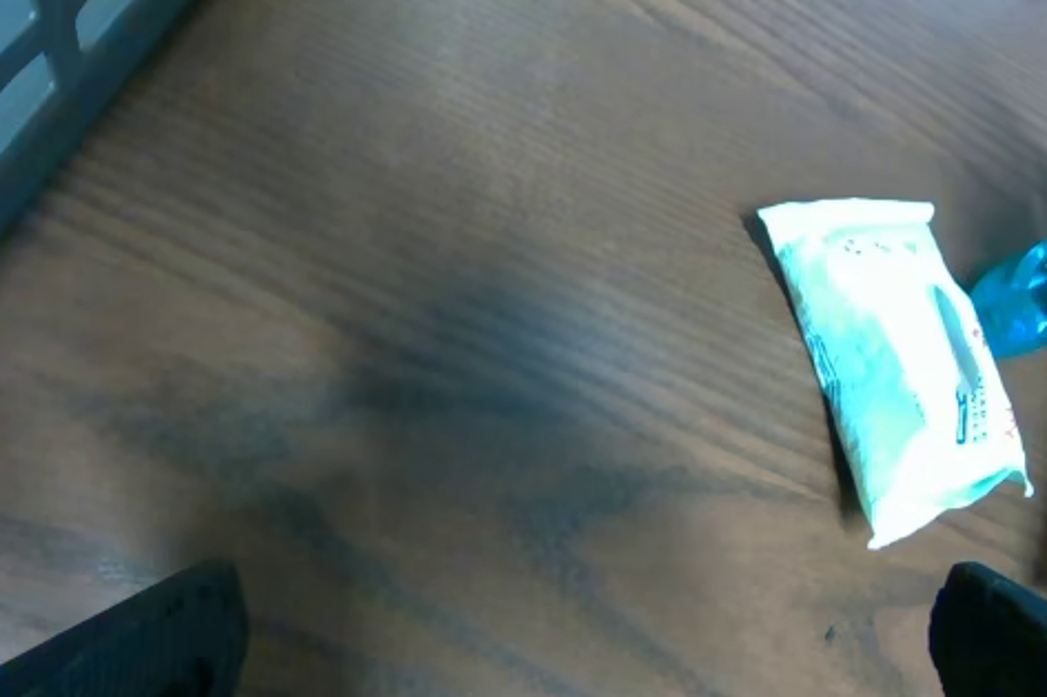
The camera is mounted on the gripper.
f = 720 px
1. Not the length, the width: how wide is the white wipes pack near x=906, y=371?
The white wipes pack near x=906, y=371: about 5.6 cm.
